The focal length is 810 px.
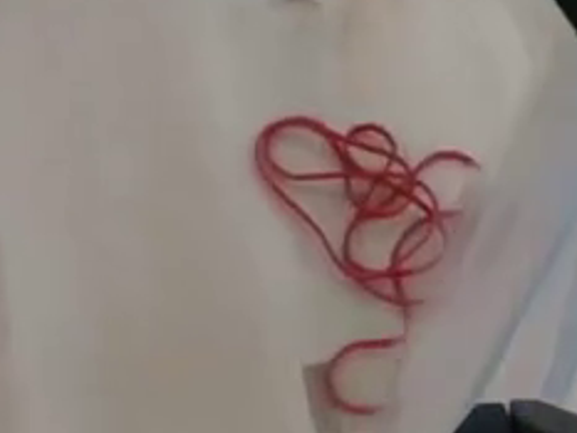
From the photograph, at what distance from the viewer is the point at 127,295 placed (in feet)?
0.94

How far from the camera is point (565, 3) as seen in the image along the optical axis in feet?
0.36

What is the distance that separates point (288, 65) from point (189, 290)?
0.10 metres

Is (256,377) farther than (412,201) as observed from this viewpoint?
No

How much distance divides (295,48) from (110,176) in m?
0.09

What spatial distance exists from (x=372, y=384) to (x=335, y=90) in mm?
122

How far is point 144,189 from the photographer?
305mm

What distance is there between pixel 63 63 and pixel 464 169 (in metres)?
0.16

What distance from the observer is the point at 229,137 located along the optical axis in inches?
12.53

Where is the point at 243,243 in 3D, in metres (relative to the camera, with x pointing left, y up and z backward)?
(0.015, -0.011, -0.301)

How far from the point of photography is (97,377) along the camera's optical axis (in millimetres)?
275

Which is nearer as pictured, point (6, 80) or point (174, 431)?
point (174, 431)

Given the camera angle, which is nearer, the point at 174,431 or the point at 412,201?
the point at 174,431

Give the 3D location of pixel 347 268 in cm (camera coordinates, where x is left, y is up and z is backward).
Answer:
(-2.3, -2.0, -30.0)

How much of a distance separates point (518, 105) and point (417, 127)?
0.05 metres

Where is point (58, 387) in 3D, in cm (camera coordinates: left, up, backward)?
(7.3, -5.6, -27.2)

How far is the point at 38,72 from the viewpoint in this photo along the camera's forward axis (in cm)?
32.0

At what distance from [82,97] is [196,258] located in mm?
75

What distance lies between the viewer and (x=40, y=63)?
32.2cm

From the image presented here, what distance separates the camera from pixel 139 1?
339 mm

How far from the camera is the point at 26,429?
0.872 feet
